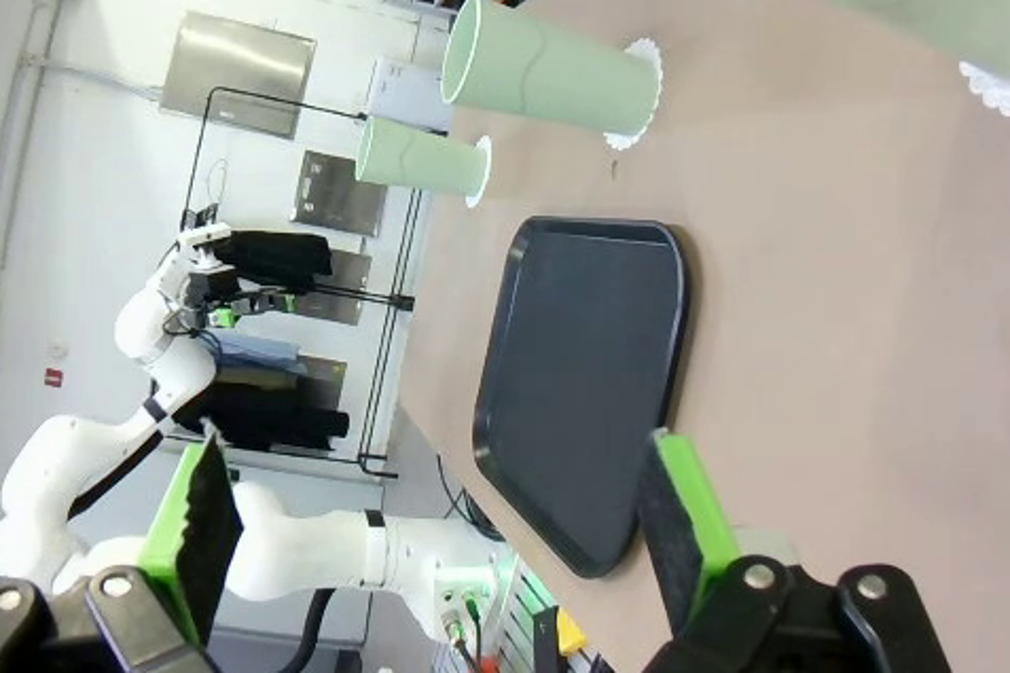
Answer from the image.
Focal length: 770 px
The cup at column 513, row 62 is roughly 7.2 centimetres across.
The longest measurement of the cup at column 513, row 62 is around 17.6 centimetres.
